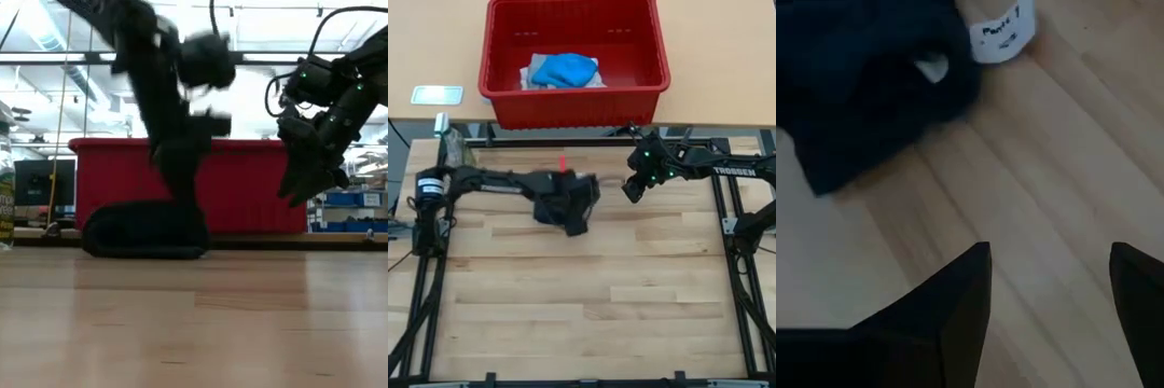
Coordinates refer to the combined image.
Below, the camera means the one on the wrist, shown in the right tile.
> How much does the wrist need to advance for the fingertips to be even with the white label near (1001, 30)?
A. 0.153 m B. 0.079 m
A.
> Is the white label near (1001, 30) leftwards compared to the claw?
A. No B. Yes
B.
